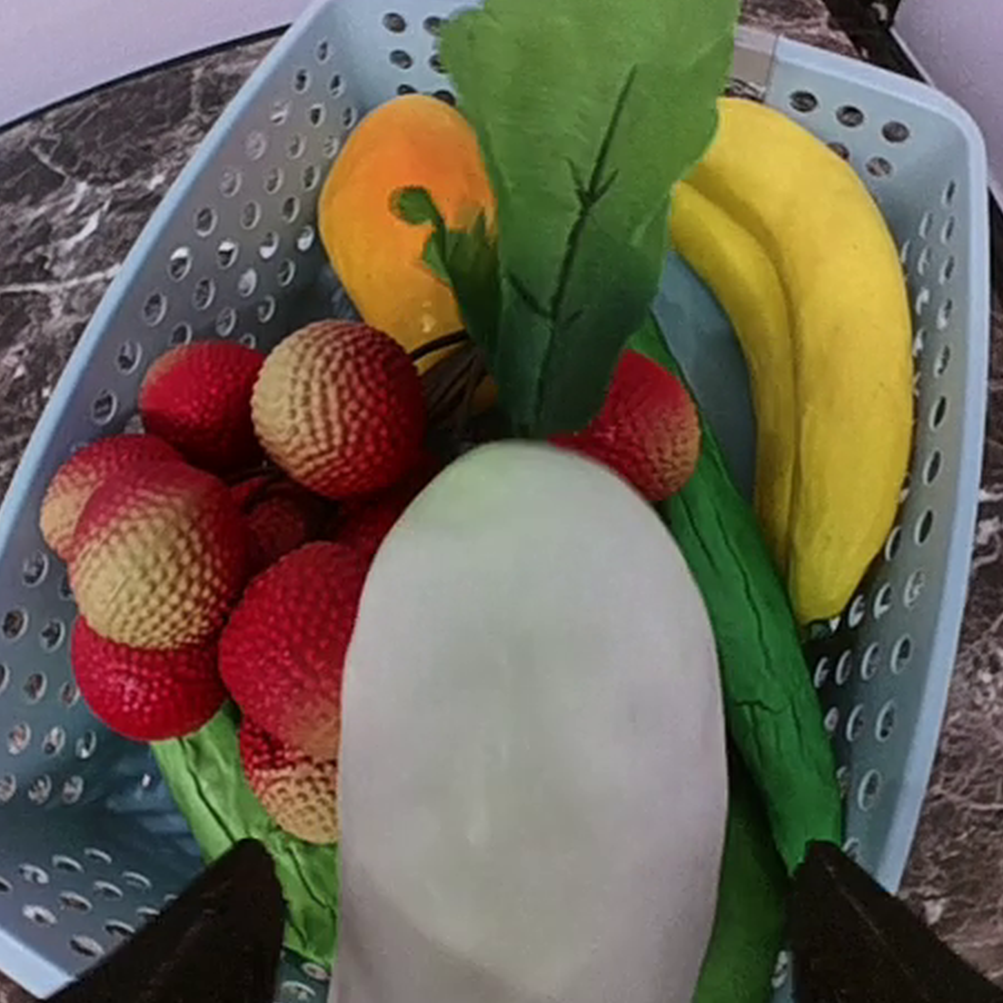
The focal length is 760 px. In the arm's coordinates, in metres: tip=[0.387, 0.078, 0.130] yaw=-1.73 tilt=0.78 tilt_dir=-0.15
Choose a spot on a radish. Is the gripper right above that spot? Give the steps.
Radish: at (534, 777)
Going straight down, the gripper lands at: (538, 889)
Error right in the image: about 0.000 m
Error up in the image: about 0.016 m
Image right, in the arm's axes = (cos(yaw), sin(yaw)) = (cos(-1.73), sin(-1.73)) = (-0.159, -0.987)
Image up, in the arm's axes = (-sin(yaw), cos(yaw)) = (0.987, -0.159)
Move = error right * image right + error up * image up = 0.000 * (-0.159, -0.987) + 0.016 * (0.987, -0.159) = (0.016, -0.003) m
Target = tip + move = (0.387, 0.078) + (0.016, -0.003) = (0.403, 0.075) m
Distance to move = sqrt(0.016^2 + (-0.003)^2) = 0.016 m
Lined up (within 0.02 m)? 0.016 < 0.02, so yes
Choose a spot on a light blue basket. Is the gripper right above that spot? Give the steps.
Light blue basket: at (50, 843)
Going straight down, the gripper lands at: (538, 889)
Error right in the image: about -0.136 m
Error up in the image: about -0.016 m (measured parallel to the ground, though from here the point appears above the landing spot)
Image right, in the arm's axes = (cos(yaw), sin(yaw)) = (cos(-1.73), sin(-1.73)) = (-0.159, -0.987)
Image up, in the arm's axes = (-sin(yaw), cos(yaw)) = (0.987, -0.159)
Move = error right * image right + error up * image up = -0.136 * (-0.159, -0.987) + (-0.016) * (0.987, -0.159) = (0.006, 0.137) m
Target = tip + move = (0.387, 0.078) + (0.006, 0.137) = (0.393, 0.215) m
Distance to move = sqrt(0.006^2 + 0.137^2) = 0.137 m
Lined up (within 0.02 m)? 0.137 >= 0.02, so no
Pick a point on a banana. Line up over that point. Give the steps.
Banana: at (766, 167)
Going straight down, the gripper lands at: (538, 889)
Error right in the image: about 0.063 m
Error up in the image: about 0.167 m
Image right, in the arm's axes = (cos(yaw), sin(yaw)) = (cos(-1.73), sin(-1.73)) = (-0.159, -0.987)
Image up, in the arm's axes = (-sin(yaw), cos(yaw)) = (0.987, -0.159)
Move = error right * image right + error up * image up = 0.063 * (-0.159, -0.987) + 0.167 * (0.987, -0.159) = (0.155, -0.089) m
Target = tip + move = (0.387, 0.078) + (0.155, -0.089) = (0.542, -0.011) m
Distance to move = sqrt(0.155^2 + (-0.089)^2) = 0.179 m
Lined up before the move (within 0.02 m)? 0.179 >= 0.02, so no
